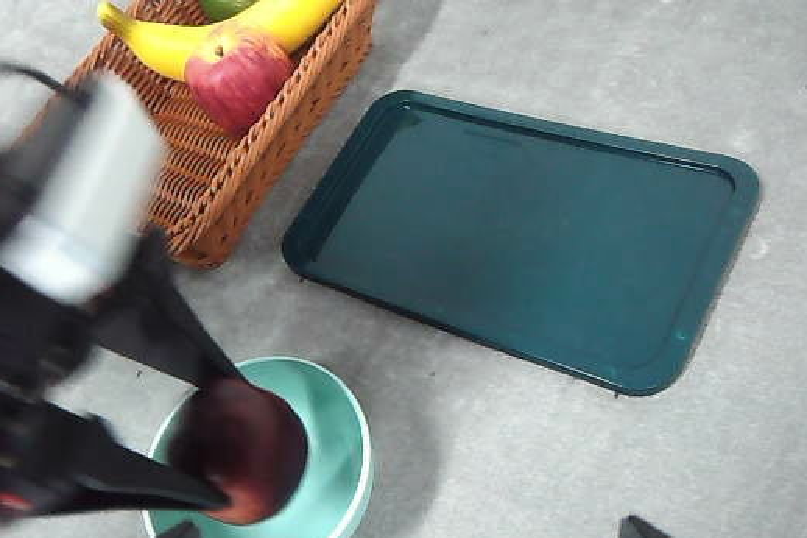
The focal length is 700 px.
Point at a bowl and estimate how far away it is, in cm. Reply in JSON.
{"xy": [335, 468], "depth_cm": 38.4}
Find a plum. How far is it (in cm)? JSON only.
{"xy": [243, 448], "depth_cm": 30.2}
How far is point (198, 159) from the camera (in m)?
0.526
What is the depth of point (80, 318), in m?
0.245
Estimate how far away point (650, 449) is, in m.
0.359
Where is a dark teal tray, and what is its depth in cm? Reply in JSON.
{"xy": [522, 233], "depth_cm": 43.4}
